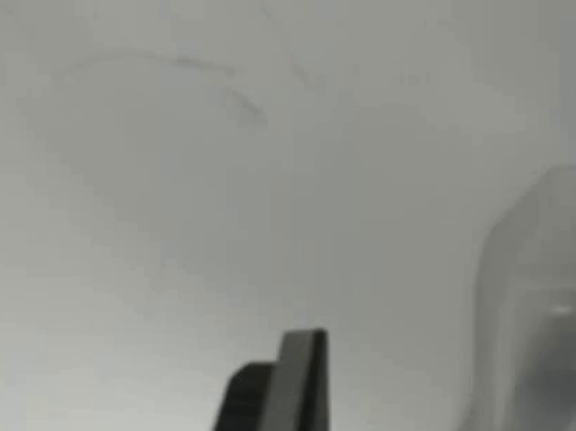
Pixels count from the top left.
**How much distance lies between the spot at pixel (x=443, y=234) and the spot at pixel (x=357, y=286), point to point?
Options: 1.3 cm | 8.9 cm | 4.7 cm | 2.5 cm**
2.5 cm

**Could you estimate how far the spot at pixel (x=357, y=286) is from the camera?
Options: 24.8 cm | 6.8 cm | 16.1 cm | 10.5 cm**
24.8 cm

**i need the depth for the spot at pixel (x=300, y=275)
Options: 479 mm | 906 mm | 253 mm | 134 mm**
253 mm

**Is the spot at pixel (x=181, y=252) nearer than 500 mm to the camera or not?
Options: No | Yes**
Yes

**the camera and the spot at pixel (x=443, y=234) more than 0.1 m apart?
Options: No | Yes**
Yes

